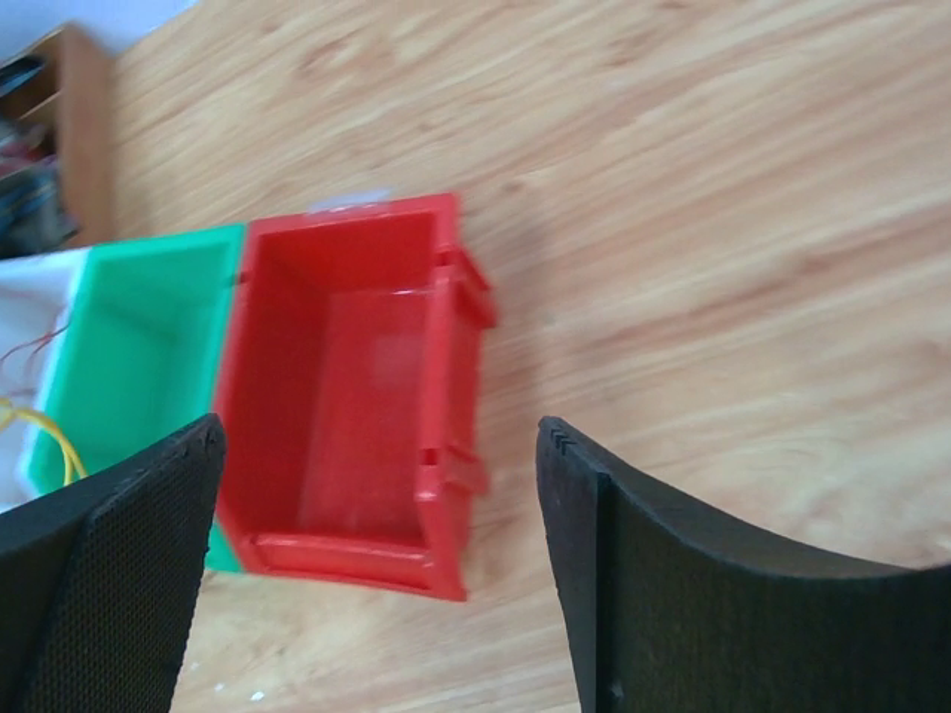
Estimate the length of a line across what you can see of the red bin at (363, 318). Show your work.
Real span ≈ 17.9 cm
Opposite edges: (343, 581), (364, 209)
Span in pixels = √((364 − 343)² + (581 − 209)²) = 373 px
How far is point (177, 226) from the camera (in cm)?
48.7
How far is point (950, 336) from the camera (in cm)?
26.4
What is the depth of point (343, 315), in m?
0.390
